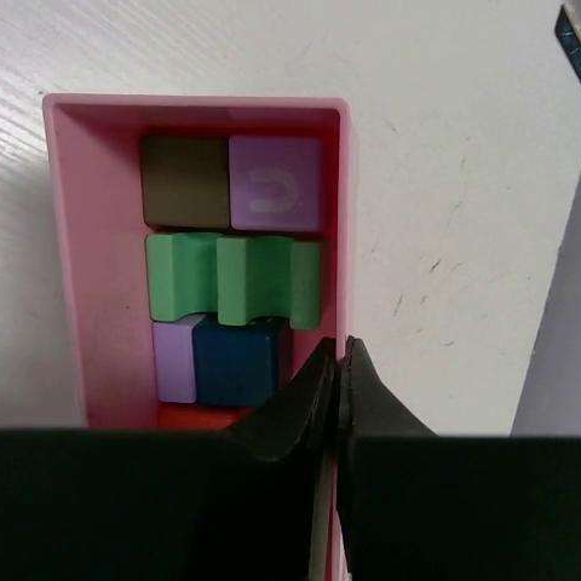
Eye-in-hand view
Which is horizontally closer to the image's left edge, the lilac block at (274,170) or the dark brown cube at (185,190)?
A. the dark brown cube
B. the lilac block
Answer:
A.
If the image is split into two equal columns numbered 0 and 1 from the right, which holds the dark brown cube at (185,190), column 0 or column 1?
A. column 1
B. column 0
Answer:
A.
